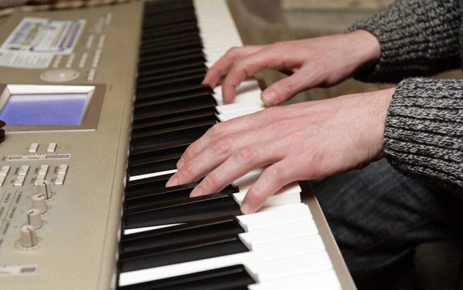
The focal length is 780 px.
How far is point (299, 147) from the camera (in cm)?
60.4
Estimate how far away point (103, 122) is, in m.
0.698
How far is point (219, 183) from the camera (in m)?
0.589
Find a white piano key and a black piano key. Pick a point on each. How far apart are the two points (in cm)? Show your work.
White piano key: pixel (224, 261), depth ≈ 52.7 cm
Black piano key: pixel (182, 253), depth ≈ 53.5 cm
Gap across the image ≈ 2.9 cm
Depth gap = 53.5 - 52.7 = 0.8 cm
Straight-line distance = sqrt(gap across the image^2 + depth gap^2) = sqrt(2.9^2 + 0.8^2) = 3.0 cm
